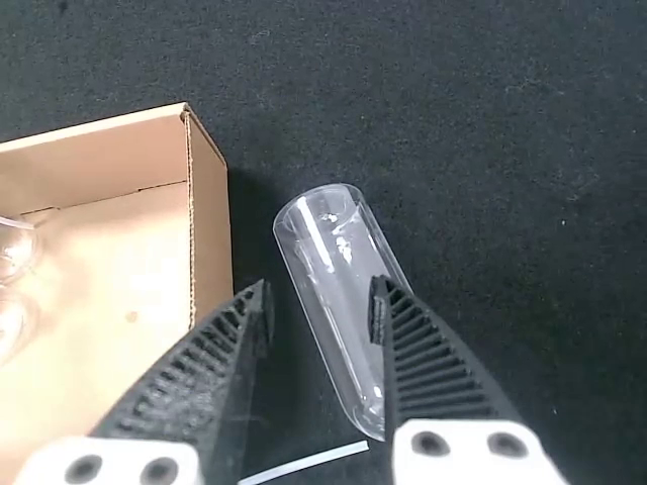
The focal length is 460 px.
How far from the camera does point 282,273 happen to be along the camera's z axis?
0.215 m

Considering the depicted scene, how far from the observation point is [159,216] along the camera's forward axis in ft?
0.782

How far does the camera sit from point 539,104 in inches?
8.65

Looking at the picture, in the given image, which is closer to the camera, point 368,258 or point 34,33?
point 368,258

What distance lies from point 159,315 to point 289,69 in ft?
0.503

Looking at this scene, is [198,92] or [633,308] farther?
[198,92]

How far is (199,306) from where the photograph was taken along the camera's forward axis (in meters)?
0.166

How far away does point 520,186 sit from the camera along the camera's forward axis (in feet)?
0.674

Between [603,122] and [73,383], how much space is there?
0.270 metres

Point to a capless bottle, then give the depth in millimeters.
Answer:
[339, 293], 196 millimeters

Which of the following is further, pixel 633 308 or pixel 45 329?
pixel 45 329

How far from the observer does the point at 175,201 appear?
24.0cm

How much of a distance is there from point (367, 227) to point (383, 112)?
0.070 metres

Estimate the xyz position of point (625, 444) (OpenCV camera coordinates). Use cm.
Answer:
(10.8, 7.3, 16.1)

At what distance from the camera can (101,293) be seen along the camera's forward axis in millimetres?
227

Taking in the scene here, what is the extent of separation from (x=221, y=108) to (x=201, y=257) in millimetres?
118

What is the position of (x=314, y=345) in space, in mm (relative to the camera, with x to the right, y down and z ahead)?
(-1, 47, 198)

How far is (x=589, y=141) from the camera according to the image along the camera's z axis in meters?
0.207
